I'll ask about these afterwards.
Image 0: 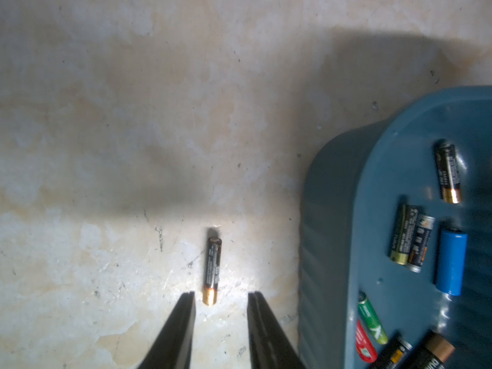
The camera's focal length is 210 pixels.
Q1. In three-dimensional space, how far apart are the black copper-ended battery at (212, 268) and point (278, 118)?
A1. 106 millimeters

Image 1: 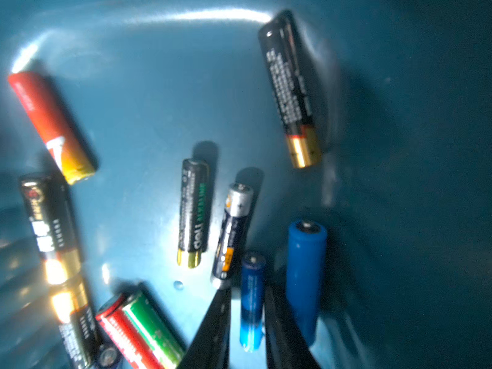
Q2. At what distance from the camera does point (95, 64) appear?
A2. 75 millimeters

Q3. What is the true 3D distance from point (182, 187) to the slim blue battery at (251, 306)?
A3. 55 millimeters

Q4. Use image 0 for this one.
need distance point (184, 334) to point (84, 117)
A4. 126 millimeters

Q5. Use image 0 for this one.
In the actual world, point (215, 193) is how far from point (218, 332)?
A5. 99 millimeters

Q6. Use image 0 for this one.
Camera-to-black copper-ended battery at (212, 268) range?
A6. 137 millimeters

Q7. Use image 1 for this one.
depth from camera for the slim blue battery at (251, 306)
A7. 88 millimeters

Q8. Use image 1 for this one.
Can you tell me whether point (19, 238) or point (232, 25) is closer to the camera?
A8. Point (232, 25)

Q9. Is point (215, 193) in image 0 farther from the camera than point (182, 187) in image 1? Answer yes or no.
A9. Yes

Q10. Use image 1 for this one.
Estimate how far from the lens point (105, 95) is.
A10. 78 millimeters

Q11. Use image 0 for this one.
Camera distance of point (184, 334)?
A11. 71 millimeters

